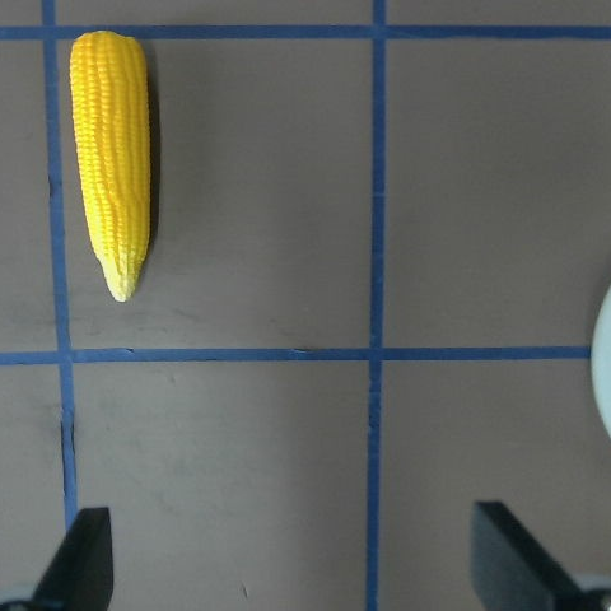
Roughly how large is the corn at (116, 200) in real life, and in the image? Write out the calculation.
Real span ≈ 18.2 cm
Edges: (105, 32), (123, 300)
Apparent span = √((123 - 105)² + (300 - 32)²) = 269 px
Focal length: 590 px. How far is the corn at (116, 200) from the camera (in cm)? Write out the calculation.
Distance from the camera = focal length · real span / apparent span = 590 · 18.2 / 269 = 39.9 cm
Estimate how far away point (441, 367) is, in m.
0.456
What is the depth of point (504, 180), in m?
0.439
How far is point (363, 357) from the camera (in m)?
0.455
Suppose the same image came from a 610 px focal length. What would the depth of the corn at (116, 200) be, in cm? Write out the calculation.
Distance from the camera = focal length · real span / apparent span = 610 · 18.2 / 269 = 41.3 cm
